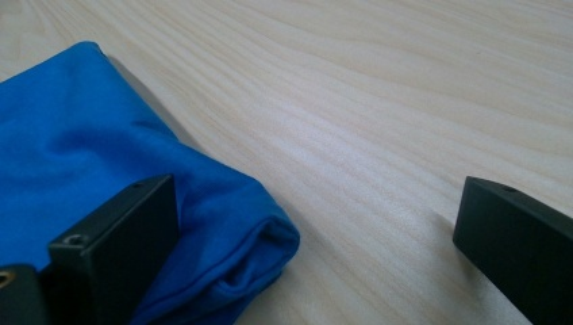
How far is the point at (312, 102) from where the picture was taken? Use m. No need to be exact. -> about 0.13 m
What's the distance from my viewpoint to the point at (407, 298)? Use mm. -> about 88 mm
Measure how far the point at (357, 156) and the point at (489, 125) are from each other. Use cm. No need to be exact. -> about 5 cm
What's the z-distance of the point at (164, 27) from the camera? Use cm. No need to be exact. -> about 17 cm
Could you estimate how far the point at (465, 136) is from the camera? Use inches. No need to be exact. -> about 5 in
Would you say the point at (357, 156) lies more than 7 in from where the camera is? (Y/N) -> N
